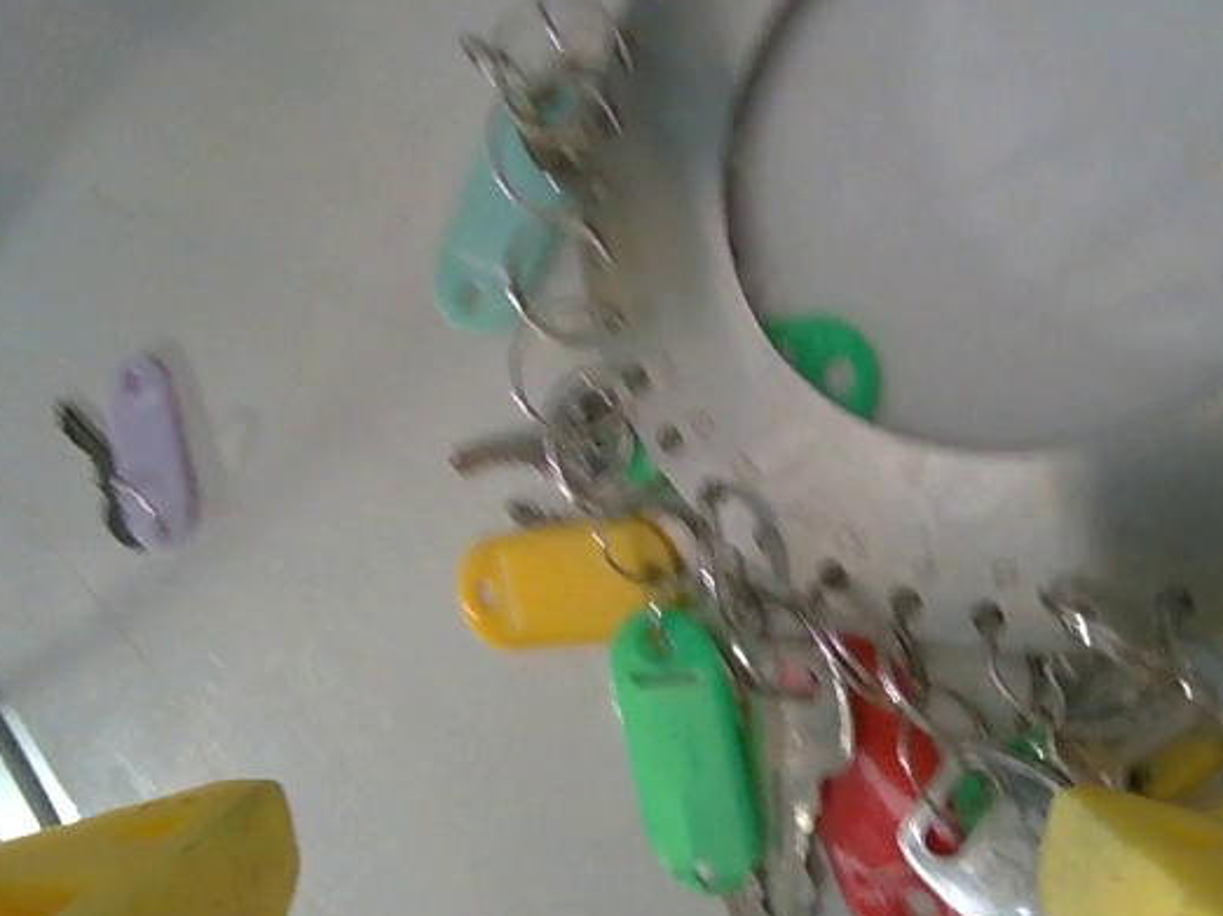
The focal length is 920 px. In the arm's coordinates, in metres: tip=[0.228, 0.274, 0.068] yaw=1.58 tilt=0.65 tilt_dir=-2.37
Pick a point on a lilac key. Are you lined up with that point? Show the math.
Lilac key: at (151, 453)
Where the gripper would land if lowered vertically: (829, 714)
Offset right in the image: about -0.174 m
Offset up in the image: about 0.043 m
Image right, in the arm's axes = (cos(yaw), sin(yaw)) = (cos(1.58), sin(1.58)) = (-0.009, 1.000)
Image up, in the arm's axes = (-sin(yaw), cos(yaw)) = (-1.000, -0.009)
Move = offset right * image right + offset up * image up = -0.174 * (-0.009, 1.000) + 0.043 * (-1.000, -0.009) = (-0.041, -0.174) m
Target = tip + move = (0.228, 0.274) + (-0.041, -0.174) = (0.187, 0.100) m
Distance to move = sqrt((-0.041)^2 + (-0.174)^2) = 0.179 m
Lined up (within 0.02 m)? 0.179 >= 0.02, so no
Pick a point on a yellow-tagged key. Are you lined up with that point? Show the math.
Yellow-tagged key: at (542, 586)
Where the gripper would land if lowered vertically: (829, 714)
Offset right in the image: about -0.054 m
Offset up in the image: about 0.016 m
Image right, in the arm's axes = (cos(yaw), sin(yaw)) = (cos(1.58), sin(1.58)) = (-0.009, 1.000)
Image up, in the arm's axes = (-sin(yaw), cos(yaw)) = (-1.000, -0.009)
Move = offset right * image right + offset up * image up = -0.054 * (-0.009, 1.000) + 0.016 * (-1.000, -0.009) = (-0.016, -0.054) m
Target = tip + move = (0.228, 0.274) + (-0.016, -0.054) = (0.212, 0.220) m
Distance to move = sqrt((-0.016)^2 + (-0.054)^2) = 0.056 m
Lined up (within 0.02 m)? 0.056 >= 0.02, so no
